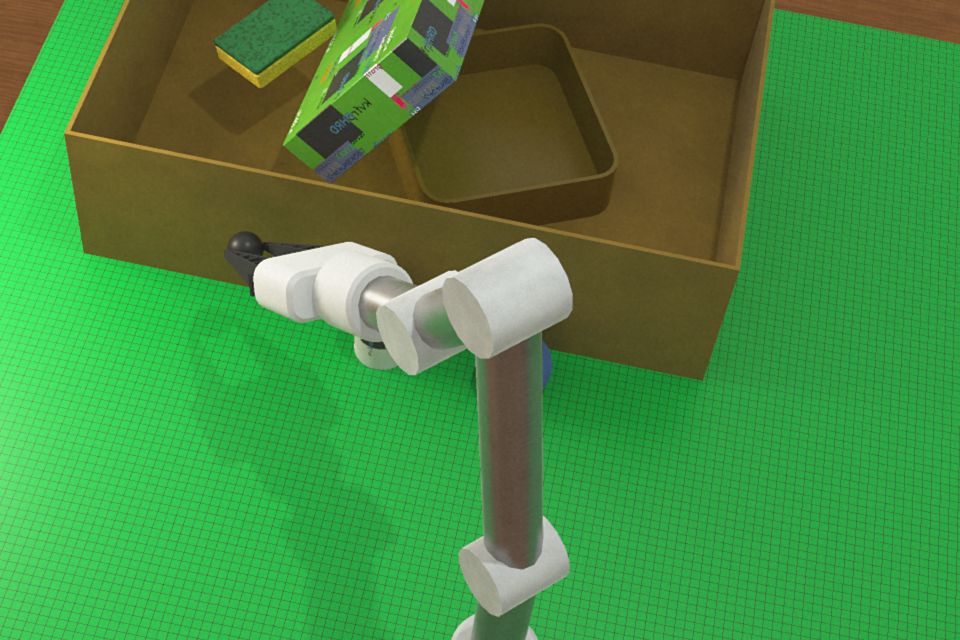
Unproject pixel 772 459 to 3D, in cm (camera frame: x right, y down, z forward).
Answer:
(26.7, 12.7, 158.2)

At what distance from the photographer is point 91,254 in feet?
5.424

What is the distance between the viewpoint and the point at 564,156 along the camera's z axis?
1769 millimetres

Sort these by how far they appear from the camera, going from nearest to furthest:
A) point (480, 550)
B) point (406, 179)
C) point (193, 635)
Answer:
point (480, 550), point (193, 635), point (406, 179)

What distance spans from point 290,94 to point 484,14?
22.9cm

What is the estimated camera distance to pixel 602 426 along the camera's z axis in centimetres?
158.7

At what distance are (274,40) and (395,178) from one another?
0.600 feet

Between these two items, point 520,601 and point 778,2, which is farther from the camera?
point 778,2

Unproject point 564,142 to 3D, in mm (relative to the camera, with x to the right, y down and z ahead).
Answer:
(87, -182, 1781)

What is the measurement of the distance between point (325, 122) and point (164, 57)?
318 millimetres

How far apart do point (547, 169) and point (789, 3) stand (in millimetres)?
1333

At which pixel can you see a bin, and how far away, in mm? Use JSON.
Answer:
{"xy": [511, 134], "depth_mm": 1781}

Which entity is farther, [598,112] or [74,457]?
[598,112]

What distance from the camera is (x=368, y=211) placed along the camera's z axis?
152.2 centimetres

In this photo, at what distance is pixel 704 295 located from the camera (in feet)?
5.005

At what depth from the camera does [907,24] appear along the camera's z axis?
2.942 meters

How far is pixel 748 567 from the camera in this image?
1514 mm

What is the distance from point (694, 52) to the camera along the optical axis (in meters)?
1.838
